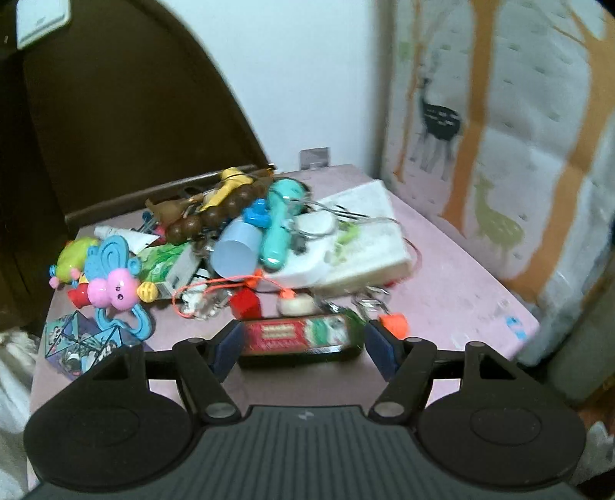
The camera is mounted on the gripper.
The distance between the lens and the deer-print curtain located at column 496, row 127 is 20.7 cm.
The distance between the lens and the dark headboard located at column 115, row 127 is 28.4 cm.
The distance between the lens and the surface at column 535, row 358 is 26.4 cm.
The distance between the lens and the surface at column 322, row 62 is 36.1 cm.
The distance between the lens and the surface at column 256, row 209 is 22.7 cm.
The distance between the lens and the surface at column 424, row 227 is 33.0 cm.
